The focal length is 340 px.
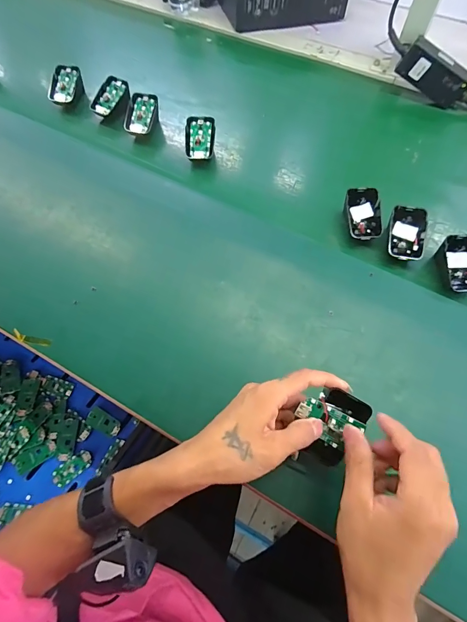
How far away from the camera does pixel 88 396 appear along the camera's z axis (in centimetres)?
59.5

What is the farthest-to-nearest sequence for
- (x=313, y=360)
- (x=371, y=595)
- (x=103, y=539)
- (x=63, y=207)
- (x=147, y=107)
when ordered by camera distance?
(x=147, y=107)
(x=63, y=207)
(x=313, y=360)
(x=103, y=539)
(x=371, y=595)

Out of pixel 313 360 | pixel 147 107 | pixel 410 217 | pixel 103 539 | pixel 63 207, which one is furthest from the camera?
pixel 147 107

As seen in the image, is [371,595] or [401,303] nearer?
[371,595]

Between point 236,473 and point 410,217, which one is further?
point 410,217

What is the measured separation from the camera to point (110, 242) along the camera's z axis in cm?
45.2

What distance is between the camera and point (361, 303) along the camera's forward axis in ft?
1.34

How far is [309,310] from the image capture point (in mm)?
402

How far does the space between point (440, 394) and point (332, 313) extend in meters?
0.14

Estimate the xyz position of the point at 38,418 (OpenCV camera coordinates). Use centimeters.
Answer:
(-33.1, 18.3, 57.9)

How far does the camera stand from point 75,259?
0.44 metres

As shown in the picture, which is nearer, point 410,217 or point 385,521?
point 385,521

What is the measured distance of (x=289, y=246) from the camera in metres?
0.44

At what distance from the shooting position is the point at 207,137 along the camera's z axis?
506mm

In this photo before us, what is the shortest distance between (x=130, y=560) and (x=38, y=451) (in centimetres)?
38.4

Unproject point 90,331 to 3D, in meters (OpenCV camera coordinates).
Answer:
(-0.176, 0.025, 0.417)

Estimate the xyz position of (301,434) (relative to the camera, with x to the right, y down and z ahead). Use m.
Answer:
(0.058, 0.105, 0.288)

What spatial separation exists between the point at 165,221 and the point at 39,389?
1.278 feet

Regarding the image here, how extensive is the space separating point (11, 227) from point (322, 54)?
632 mm

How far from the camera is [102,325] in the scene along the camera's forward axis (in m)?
0.42

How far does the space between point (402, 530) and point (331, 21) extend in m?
0.89

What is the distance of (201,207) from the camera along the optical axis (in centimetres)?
47.2

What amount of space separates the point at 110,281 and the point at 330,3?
2.361 feet
